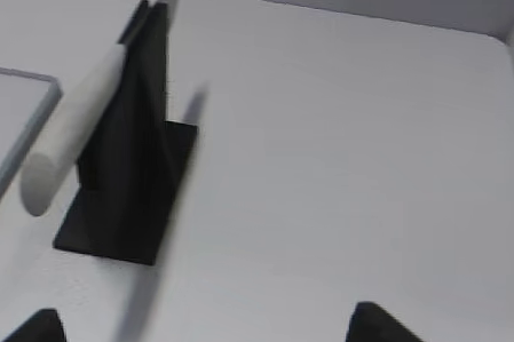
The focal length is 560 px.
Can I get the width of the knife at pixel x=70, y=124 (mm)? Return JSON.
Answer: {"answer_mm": 22}
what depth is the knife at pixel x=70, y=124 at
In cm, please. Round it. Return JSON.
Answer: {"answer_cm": 30}
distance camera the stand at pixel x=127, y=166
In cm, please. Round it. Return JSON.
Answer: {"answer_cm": 40}
